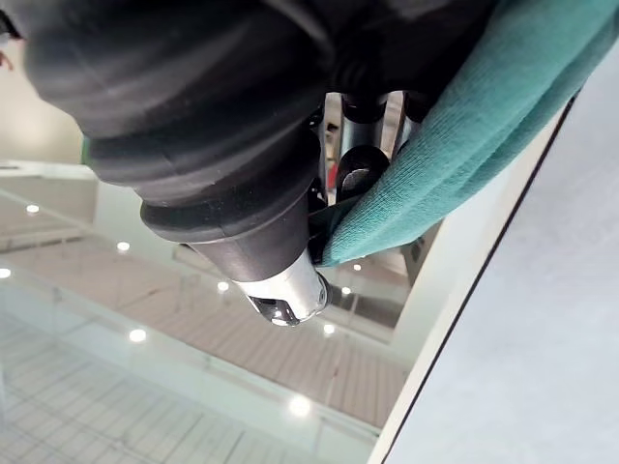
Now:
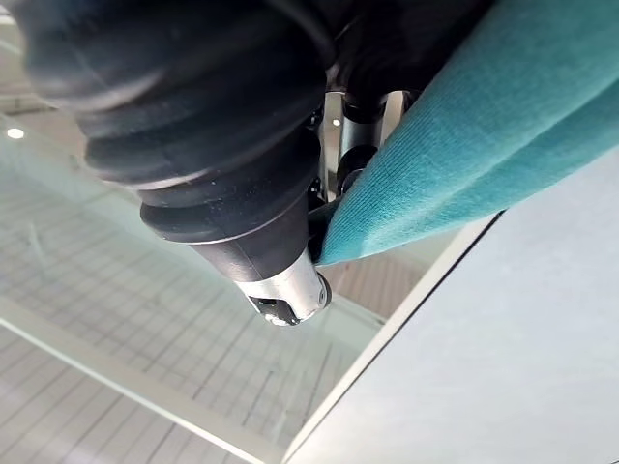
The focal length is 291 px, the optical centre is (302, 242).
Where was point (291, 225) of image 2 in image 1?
on the gripper
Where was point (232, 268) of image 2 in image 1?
on the gripper
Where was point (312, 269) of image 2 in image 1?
on the gripper
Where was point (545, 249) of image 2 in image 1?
[496, 360]
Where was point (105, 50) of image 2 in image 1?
on the gripper
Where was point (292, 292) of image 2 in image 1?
on the gripper
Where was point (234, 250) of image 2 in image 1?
on the gripper
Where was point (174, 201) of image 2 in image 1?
on the gripper
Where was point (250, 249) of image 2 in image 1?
on the gripper
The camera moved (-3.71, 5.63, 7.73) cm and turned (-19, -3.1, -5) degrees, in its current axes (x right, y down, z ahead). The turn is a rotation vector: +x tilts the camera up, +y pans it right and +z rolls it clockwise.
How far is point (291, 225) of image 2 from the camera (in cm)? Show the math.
Match in image 1: it moves with the camera, so can't triangulate
Estimated depth: about 6.5 cm
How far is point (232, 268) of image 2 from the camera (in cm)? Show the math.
Match in image 1: it moves with the camera, so can't triangulate
Estimated depth: about 7.0 cm
